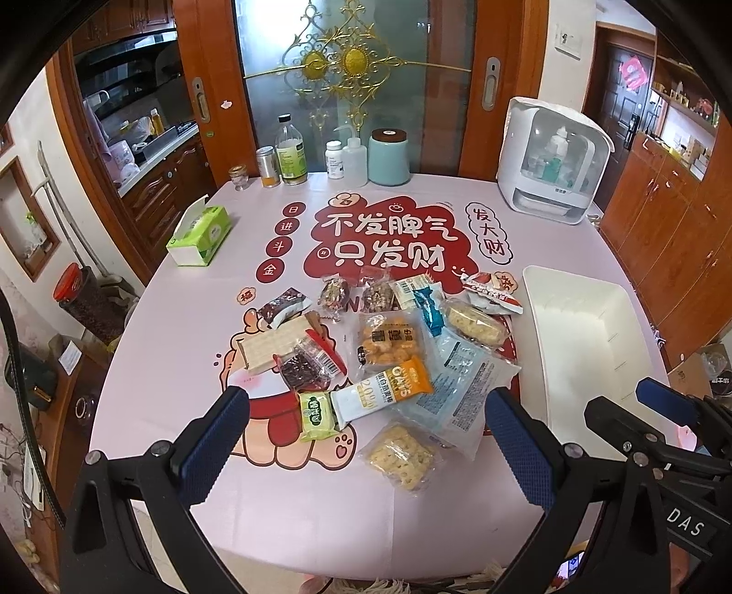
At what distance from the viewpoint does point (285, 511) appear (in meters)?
0.26

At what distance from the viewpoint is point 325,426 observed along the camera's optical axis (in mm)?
313

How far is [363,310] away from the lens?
43.5cm

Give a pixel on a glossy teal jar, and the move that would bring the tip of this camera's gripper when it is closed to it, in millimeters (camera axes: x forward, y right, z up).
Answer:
(389,158), offset (468, 61, 395)

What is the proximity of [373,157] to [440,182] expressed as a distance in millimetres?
195

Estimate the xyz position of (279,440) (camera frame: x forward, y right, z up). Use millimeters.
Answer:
(317, -107, -165)

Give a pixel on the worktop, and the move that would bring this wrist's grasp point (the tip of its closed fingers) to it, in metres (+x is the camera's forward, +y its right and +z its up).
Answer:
[183, 347], offset (0.267, -0.300, -0.029)

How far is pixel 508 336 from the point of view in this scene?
0.39m

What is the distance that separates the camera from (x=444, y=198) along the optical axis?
2.064 feet

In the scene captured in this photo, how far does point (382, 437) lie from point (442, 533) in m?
0.15

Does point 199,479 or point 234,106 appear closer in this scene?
point 199,479

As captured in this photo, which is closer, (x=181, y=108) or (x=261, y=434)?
(x=261, y=434)

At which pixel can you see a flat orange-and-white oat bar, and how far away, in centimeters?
[387,391], 31.7 centimeters

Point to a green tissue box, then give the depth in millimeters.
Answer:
(201, 236), 475 millimeters

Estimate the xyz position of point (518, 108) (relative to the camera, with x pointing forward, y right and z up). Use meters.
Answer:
(0.439, 0.346, 0.452)

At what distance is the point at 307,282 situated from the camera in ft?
1.55

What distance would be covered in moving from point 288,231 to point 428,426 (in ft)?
1.50

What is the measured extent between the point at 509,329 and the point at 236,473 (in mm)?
448

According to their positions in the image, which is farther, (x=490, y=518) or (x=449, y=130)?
(x=449, y=130)

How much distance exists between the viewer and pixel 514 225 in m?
0.57

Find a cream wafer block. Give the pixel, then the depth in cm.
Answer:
(275, 350), 37.8 cm

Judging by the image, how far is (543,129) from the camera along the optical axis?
437mm

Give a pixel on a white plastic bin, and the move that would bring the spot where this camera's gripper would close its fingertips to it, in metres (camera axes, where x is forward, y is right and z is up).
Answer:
[590,338], offset (0.251, 0.407, -0.017)
